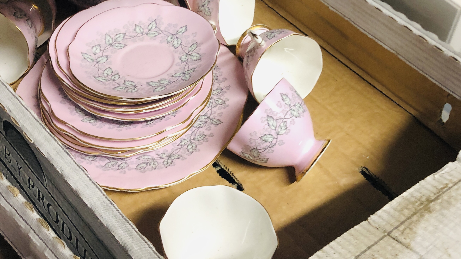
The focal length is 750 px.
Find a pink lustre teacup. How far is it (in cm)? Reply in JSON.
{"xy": [280, 133], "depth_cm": 69.9}
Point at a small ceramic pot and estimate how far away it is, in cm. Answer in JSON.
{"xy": [219, 240], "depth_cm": 68.1}
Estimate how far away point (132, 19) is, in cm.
79.4
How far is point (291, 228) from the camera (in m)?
0.697
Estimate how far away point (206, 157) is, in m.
0.721
